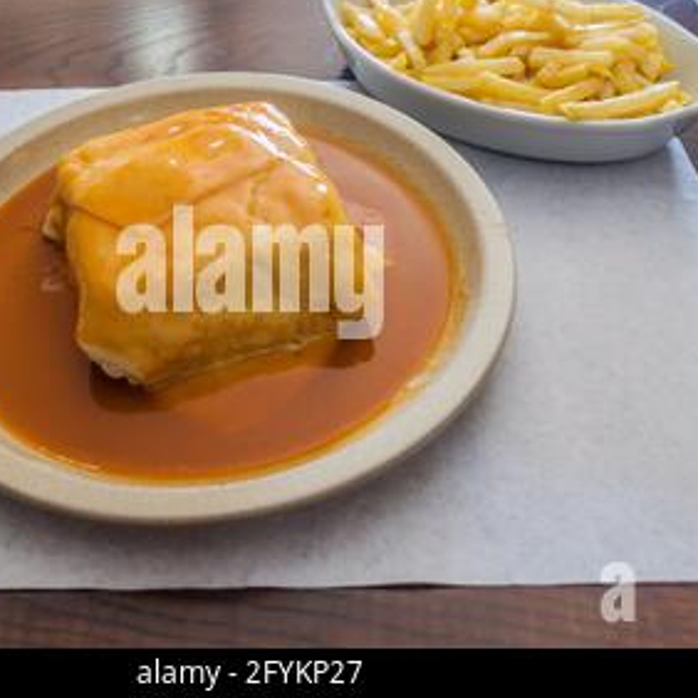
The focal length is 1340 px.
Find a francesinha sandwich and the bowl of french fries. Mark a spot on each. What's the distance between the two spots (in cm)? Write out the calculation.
Francesinha sandwich: pixel (189, 261), depth ≈ 54.5 cm
Bowl of french fries: pixel (523, 55), depth ≈ 68.5 cm
Offset in the image plane ≈ 19.8 cm
Depth offset = 68.5 − 54.5 = 14.0 cm
Distance = √(offset in the image plane² + depth offset²) = √(19.8² + 14.0²) = 24.2 cm
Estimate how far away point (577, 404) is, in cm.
55.7
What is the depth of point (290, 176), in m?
0.573
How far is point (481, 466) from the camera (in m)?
0.536
